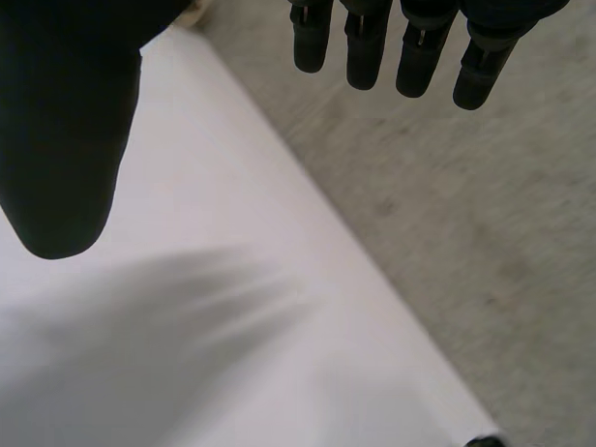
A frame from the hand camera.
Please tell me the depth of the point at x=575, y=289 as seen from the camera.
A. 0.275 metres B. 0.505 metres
B
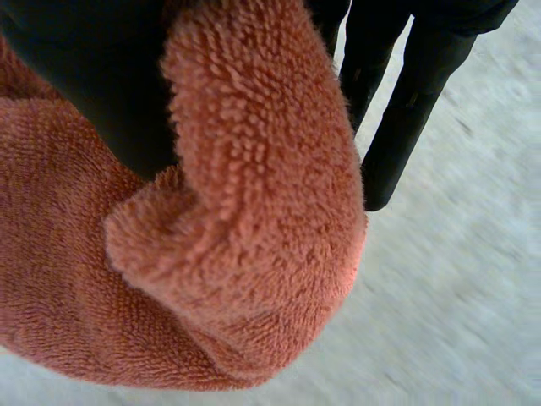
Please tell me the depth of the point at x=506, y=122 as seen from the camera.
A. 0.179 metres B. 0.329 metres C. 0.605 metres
C
